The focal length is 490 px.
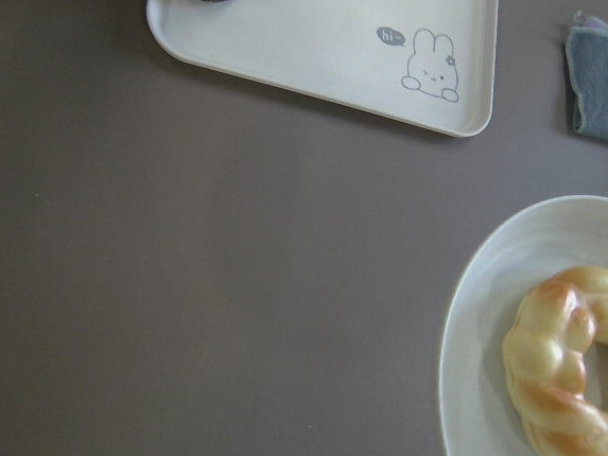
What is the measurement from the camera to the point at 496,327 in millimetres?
198

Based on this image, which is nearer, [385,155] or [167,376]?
[167,376]

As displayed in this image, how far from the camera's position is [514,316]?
20.1 centimetres

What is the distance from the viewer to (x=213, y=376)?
1.160 ft

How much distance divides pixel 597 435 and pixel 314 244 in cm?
24.3

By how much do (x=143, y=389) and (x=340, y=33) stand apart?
12.69 inches

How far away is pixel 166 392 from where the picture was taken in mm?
342

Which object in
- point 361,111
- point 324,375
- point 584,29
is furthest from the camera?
point 584,29

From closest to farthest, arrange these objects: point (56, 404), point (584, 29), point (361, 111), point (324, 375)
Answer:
point (56, 404) < point (324, 375) < point (361, 111) < point (584, 29)

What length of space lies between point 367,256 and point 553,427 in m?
0.233

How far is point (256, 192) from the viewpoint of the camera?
0.383m

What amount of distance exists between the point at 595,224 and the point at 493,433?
93mm

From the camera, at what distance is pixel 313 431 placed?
1.216ft

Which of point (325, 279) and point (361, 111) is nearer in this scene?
point (325, 279)

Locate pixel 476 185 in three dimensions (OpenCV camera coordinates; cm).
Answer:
(15.8, -3.9, 45.0)

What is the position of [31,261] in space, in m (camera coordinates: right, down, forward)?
(-0.180, 0.022, 0.327)

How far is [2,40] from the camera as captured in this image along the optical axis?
1.117 feet

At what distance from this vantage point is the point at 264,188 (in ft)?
1.265

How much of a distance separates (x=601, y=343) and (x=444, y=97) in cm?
29.7

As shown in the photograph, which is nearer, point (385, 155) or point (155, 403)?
point (155, 403)

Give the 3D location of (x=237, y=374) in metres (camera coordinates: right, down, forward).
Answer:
(-0.049, 0.107, 0.359)

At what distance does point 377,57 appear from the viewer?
432 millimetres

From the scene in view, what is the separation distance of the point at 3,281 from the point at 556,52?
534mm
